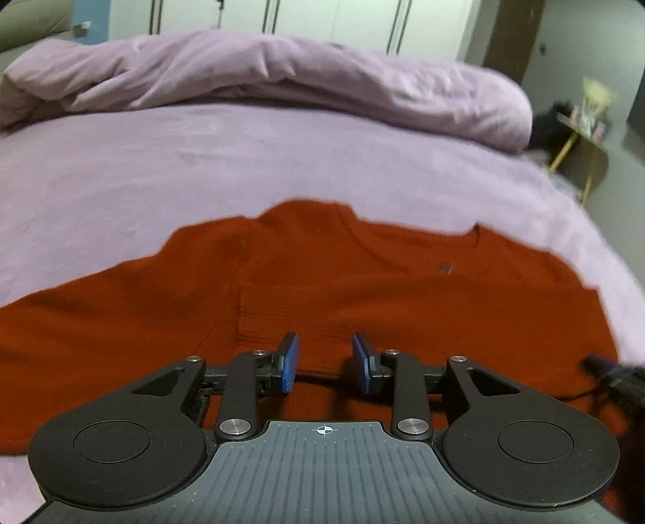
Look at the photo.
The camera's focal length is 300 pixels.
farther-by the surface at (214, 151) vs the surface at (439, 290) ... 5.5 inches
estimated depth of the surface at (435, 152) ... 21.2 inches
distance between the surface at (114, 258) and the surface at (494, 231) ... 16.4 inches
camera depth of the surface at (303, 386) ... 6.5 inches
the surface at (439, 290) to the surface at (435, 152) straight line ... 15.8 inches
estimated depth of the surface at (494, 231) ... 13.0 inches
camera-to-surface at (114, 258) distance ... 8.5 inches
